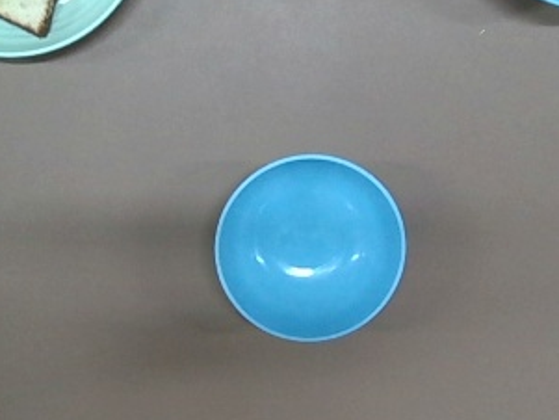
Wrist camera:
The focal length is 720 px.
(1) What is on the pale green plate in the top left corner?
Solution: What looks like a slice of bread is on the pale green plate.
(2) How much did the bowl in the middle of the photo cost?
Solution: I can't tell the bowl's price from the photo.
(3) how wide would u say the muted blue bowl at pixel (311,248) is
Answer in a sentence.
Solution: I'd put it at 136 mm.
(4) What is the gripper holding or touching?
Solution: Nothing that can be seen
